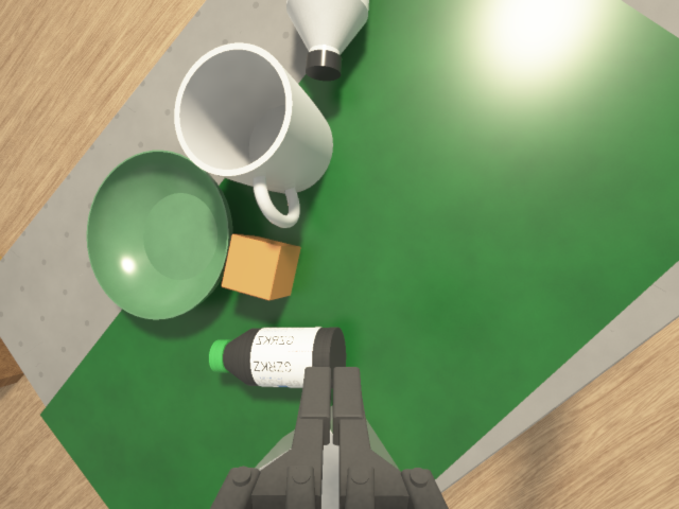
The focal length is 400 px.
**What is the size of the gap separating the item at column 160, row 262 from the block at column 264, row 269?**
0.5 cm

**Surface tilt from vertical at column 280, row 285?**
0 degrees

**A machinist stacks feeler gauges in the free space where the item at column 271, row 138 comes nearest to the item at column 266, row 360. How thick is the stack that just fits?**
9.0 cm

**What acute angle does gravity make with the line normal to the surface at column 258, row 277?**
0 degrees

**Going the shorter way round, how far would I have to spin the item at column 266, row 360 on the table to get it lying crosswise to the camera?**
3 degrees

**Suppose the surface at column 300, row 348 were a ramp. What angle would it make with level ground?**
30 degrees

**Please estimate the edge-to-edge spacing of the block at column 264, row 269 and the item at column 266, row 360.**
2.7 cm

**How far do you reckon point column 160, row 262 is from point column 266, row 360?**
17.3 cm

